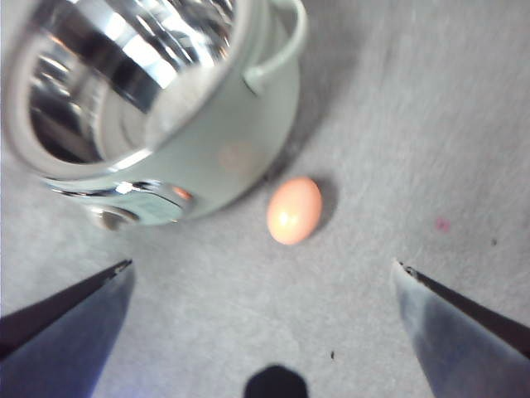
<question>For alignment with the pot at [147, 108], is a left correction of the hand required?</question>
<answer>Yes.</answer>
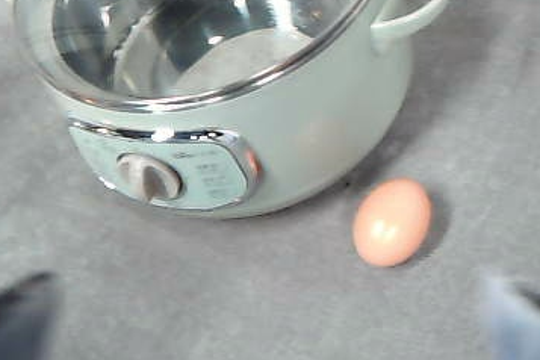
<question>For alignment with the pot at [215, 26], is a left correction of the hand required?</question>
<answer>Yes.</answer>
